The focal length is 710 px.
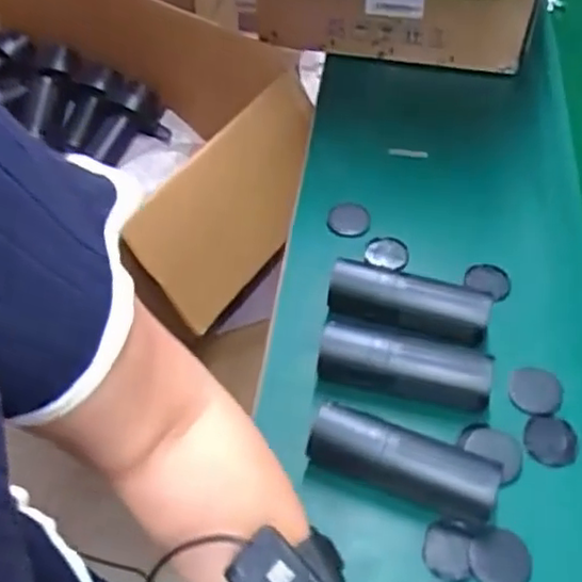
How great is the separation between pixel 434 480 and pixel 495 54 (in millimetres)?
651

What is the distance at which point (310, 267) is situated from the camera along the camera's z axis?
4.063 ft

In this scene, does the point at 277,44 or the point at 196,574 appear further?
the point at 277,44

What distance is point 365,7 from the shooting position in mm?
985

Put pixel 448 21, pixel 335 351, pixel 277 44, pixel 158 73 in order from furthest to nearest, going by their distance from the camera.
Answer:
1. pixel 158 73
2. pixel 277 44
3. pixel 448 21
4. pixel 335 351

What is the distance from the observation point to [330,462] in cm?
63.6

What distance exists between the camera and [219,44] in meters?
1.075

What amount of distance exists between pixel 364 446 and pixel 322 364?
0.355 ft

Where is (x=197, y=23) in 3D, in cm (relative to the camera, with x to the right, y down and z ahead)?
(-14.1, -40.6, 106.9)

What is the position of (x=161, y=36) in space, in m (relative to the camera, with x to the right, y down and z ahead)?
(-0.209, -0.410, 1.137)

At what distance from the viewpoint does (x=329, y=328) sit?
686 mm

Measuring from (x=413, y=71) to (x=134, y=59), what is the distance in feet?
1.583

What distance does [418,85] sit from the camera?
1075mm

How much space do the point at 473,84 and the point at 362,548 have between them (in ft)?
2.417

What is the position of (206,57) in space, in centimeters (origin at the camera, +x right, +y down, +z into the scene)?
(-13.4, -37.0, 111.5)

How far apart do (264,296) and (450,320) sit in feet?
1.648

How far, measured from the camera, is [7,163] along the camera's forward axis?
0.771 feet

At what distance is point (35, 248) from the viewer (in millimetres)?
247

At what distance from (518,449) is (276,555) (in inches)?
14.51

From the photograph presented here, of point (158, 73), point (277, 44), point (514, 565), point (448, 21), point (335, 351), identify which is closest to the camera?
point (514, 565)

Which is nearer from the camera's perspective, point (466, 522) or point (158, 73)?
point (466, 522)

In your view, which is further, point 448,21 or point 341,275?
point 448,21

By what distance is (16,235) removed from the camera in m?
0.237
